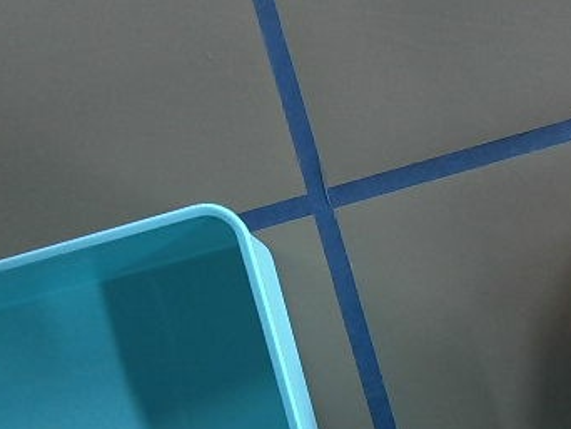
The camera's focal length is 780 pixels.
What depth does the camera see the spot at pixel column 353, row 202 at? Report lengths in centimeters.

36.5

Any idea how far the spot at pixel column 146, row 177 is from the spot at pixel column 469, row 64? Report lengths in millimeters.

162

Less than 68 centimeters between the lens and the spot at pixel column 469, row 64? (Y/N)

Y.

